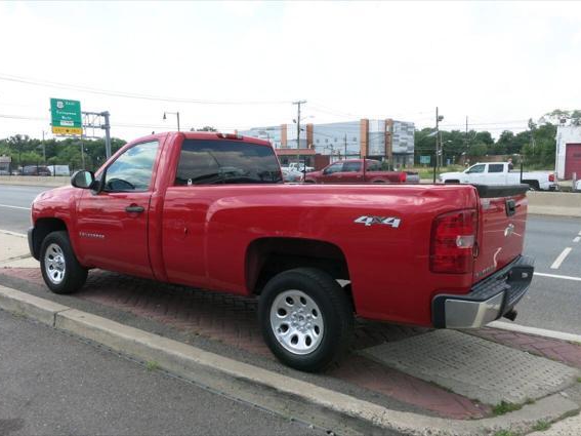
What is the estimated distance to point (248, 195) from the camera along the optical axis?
12.4 ft

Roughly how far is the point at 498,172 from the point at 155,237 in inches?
969

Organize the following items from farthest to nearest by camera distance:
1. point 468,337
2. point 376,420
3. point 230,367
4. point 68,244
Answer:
1. point 68,244
2. point 468,337
3. point 230,367
4. point 376,420

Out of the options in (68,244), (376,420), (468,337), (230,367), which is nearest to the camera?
(376,420)

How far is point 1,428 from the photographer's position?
3110 millimetres

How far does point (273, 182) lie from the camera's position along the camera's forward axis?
5.35 m

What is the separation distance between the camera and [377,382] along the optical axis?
3.52 m

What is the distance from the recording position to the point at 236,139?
506 cm

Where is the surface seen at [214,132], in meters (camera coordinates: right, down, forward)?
(-0.77, -0.86, 4.93)

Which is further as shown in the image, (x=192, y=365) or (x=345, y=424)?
(x=192, y=365)

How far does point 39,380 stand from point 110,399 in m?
0.73

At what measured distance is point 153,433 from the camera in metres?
3.02

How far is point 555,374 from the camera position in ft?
12.6

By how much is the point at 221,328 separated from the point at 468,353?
7.16 feet

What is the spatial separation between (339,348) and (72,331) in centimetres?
272

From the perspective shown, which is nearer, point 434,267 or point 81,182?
point 434,267

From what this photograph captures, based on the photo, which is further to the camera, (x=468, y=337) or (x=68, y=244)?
(x=68, y=244)

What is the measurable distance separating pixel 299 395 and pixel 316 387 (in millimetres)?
154

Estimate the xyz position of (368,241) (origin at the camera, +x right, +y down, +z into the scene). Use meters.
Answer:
(0.50, 0.15, 3.17)

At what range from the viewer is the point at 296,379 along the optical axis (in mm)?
3466

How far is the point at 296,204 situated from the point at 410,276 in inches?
37.1

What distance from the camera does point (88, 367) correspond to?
392cm

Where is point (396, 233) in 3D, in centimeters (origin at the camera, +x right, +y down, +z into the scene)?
(66, 10, 307)
